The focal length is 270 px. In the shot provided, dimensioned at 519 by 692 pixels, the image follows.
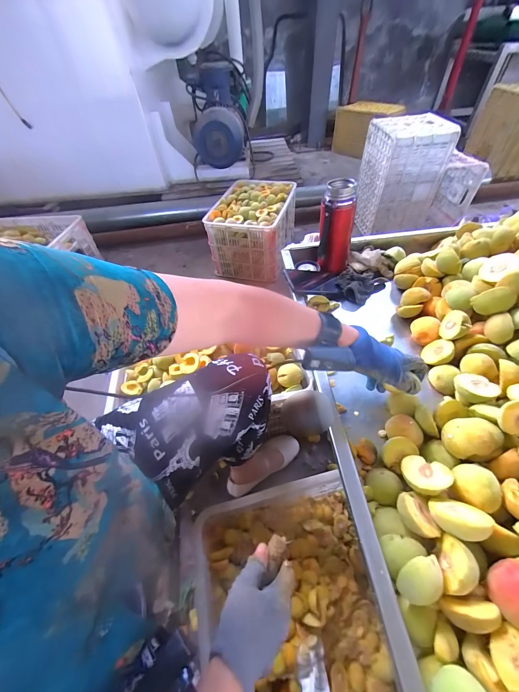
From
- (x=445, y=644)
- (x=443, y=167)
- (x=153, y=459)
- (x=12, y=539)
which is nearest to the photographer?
(x=12, y=539)

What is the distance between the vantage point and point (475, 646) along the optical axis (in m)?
0.28

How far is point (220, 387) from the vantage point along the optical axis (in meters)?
0.44

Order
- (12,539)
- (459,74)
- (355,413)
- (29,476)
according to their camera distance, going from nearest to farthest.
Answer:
(12,539)
(29,476)
(355,413)
(459,74)

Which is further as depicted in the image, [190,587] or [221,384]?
[190,587]

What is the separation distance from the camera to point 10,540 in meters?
0.16

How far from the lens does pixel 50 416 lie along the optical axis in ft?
0.59

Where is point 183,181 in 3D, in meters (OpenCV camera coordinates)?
(-0.555, -1.203, 1.965)

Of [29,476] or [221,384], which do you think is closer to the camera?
[29,476]

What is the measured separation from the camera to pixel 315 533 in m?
0.54

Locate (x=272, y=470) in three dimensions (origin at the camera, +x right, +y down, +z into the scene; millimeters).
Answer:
(35, 347, 752)

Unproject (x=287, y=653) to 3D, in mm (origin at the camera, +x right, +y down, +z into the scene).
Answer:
(44, 486, 425)

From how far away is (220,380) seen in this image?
0.45 metres

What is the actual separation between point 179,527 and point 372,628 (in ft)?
1.56

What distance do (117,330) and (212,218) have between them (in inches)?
45.13

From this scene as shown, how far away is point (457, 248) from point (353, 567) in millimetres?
743

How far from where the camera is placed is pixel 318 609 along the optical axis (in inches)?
17.53

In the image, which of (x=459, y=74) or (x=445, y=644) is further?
(x=459, y=74)

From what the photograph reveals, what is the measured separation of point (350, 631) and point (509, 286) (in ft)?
2.18

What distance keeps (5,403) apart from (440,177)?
1600mm

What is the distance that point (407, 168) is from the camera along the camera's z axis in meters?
1.16

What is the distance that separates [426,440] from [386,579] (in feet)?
0.70

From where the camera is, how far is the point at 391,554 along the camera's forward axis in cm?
32.6
